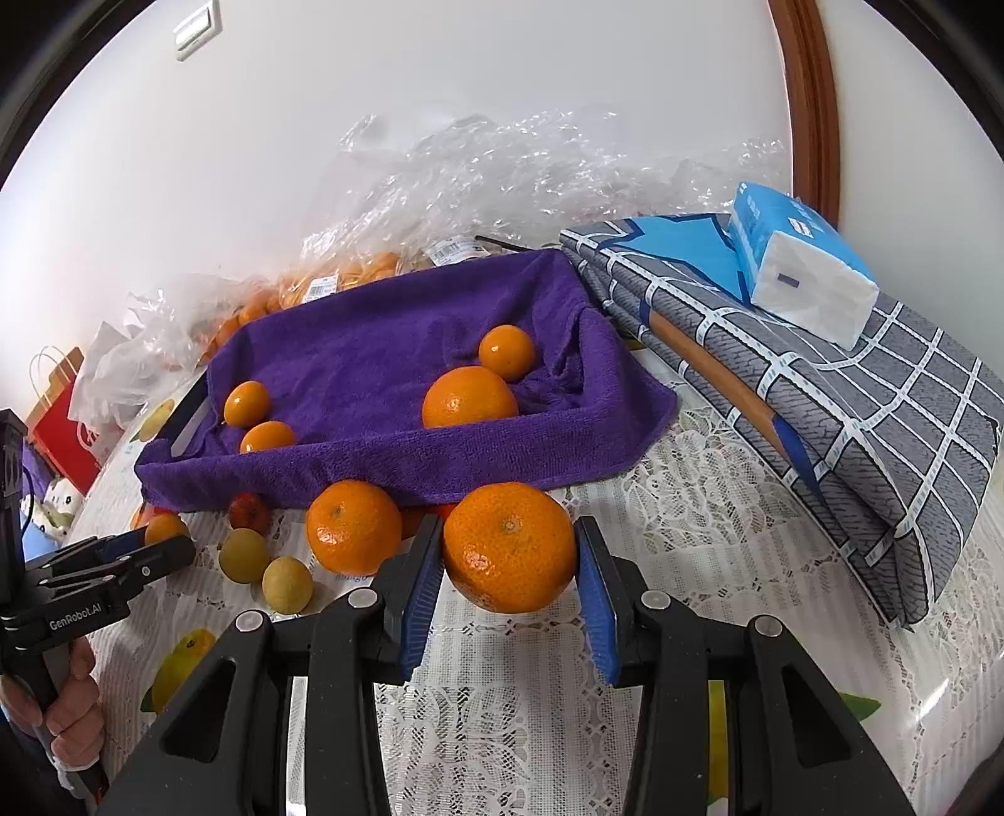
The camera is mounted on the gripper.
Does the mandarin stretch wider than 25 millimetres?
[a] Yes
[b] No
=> a
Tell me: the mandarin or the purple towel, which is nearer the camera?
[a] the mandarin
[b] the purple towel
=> a
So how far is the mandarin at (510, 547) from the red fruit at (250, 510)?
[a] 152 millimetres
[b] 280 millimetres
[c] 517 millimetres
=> a
